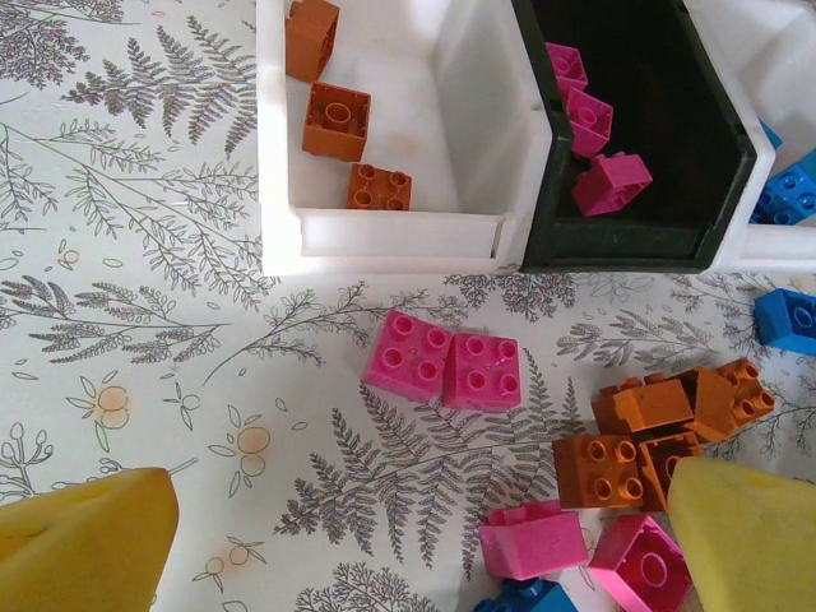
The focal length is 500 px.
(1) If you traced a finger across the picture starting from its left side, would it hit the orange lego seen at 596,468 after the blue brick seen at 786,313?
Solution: No.
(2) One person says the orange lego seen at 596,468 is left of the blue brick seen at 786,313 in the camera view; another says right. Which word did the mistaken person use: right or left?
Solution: Right.
